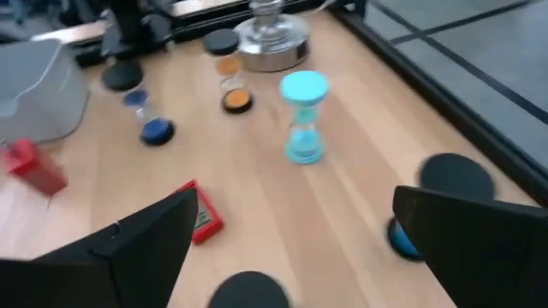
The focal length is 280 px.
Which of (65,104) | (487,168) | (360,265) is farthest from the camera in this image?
(65,104)

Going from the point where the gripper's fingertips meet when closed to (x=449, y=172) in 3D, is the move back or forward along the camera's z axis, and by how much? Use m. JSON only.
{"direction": "forward", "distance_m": 0.076}

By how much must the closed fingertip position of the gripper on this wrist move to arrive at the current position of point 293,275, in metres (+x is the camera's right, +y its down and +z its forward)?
(0.007, 0.090, 0.138)

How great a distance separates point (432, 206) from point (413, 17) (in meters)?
2.52

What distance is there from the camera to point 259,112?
384mm

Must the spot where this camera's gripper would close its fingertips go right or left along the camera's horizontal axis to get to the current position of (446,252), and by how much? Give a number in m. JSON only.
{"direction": "right", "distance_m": 0.040}

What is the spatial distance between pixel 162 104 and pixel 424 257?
15.86 inches

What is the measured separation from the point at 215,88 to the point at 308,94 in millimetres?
218

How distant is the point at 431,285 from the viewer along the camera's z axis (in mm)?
231

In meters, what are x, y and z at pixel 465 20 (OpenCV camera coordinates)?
(1.418, -0.974, 2.037)

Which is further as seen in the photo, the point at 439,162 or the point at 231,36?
the point at 231,36

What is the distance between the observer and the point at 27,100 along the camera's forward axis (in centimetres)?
33.8

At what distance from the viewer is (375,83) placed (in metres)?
0.40

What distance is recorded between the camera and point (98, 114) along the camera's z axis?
417 millimetres

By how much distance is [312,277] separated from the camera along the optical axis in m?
0.24

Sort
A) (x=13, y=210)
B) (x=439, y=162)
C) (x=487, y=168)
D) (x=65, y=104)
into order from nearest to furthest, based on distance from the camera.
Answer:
1. (x=439, y=162)
2. (x=487, y=168)
3. (x=13, y=210)
4. (x=65, y=104)

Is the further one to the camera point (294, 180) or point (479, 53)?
point (479, 53)

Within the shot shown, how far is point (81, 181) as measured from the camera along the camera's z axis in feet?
1.11

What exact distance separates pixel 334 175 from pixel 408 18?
2322mm

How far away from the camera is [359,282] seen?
0.24 meters

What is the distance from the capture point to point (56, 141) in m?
0.39

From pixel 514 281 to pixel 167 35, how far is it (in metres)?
0.56

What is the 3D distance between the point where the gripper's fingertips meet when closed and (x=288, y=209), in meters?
0.18

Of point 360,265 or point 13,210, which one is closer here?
point 360,265

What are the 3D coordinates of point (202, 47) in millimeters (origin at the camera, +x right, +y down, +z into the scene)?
(-129, -193, 508)

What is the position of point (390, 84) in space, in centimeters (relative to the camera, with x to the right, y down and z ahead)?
(16.7, -9.7, 39.4)
